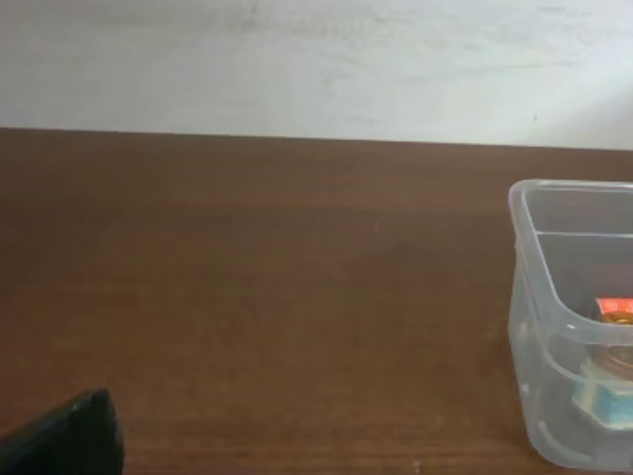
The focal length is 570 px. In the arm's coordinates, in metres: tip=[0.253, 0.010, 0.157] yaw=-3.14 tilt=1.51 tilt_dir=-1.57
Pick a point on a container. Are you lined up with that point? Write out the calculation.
Container: pixel (548, 372)
Where the gripper would land if lowered vertically: below the image
Gap right in the image ≈ 0.071 m
Gap up in the image ≈ 0.118 m
Image right, in the arm's axes = (cos(yaw), sin(yaw)) = (cos(-3.14), sin(-3.14)) = (-1.000, -0.002)
Image up, in the arm's axes = (-sin(yaw), cos(yaw)) = (0.002, -1.000)
Move = gap right × image right + gap up × image up = 0.071 × (-1.000, -0.002) + 0.118 × (0.002, -1.000) = (-0.071, -0.118) m
Goal = tip + move = (0.253, 0.010) + (-0.071, -0.118) = (0.182, -0.108) m
Distance to move = √((-0.071)² + (-0.118)²) = 0.138 m
Lined up (within 0.02 m)? 0.138 ≥ 0.02, so no
